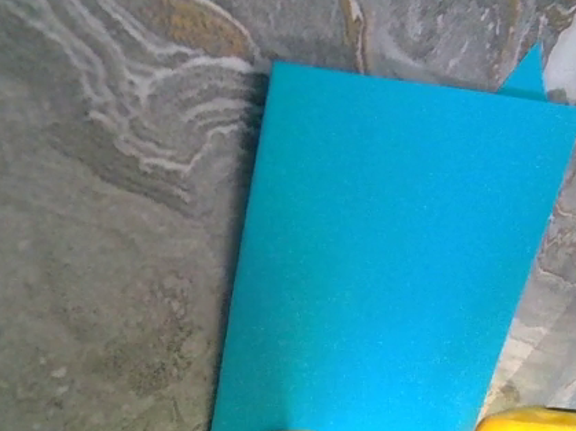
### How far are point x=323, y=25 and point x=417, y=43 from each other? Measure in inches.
0.8 inches

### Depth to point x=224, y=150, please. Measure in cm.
6.4 centimetres

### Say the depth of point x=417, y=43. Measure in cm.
8.3 centimetres

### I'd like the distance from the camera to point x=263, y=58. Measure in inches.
2.5 inches

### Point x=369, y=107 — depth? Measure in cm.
7.7 centimetres

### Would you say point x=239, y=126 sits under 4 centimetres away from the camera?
no

